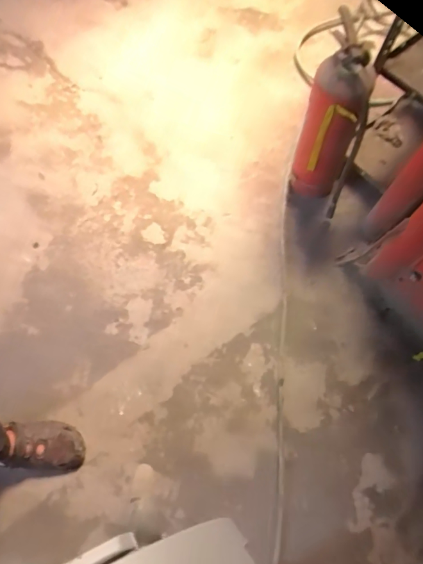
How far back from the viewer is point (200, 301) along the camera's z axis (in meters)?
1.173

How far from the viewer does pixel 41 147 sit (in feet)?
4.397

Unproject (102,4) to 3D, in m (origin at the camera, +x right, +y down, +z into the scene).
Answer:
(-0.396, -1.008, 1.526)

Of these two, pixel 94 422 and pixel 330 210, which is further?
pixel 330 210

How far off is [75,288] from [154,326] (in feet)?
0.824

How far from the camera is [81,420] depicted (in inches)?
41.75

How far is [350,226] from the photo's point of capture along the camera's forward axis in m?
1.199

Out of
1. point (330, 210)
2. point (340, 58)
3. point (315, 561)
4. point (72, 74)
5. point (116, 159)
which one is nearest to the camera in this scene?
point (340, 58)

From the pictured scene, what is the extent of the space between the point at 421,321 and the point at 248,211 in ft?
1.821

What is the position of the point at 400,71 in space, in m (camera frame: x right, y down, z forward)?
(0.464, -0.517, 1.033)

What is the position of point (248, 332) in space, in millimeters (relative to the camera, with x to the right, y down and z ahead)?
(100, 139, 1144)

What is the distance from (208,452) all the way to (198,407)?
0.108 meters

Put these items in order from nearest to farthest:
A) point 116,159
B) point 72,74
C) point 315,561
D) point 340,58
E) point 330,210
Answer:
point 340,58 → point 315,561 → point 330,210 → point 116,159 → point 72,74

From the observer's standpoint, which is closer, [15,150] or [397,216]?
[397,216]

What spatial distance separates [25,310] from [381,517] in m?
1.050

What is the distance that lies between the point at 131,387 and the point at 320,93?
2.783 feet

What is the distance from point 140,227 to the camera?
125.0cm

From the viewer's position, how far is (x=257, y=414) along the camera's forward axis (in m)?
1.057

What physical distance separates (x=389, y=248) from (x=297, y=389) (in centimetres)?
43.1

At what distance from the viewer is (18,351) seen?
3.672ft

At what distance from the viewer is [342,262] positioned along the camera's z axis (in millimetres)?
1172

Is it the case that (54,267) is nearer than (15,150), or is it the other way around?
(54,267)

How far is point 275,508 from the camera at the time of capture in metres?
0.994
